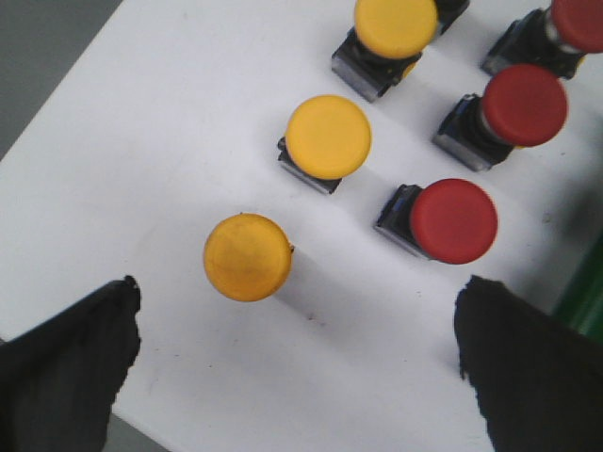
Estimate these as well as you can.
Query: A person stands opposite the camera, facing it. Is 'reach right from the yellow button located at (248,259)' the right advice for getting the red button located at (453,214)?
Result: no
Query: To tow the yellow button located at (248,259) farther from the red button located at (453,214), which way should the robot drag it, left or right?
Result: left
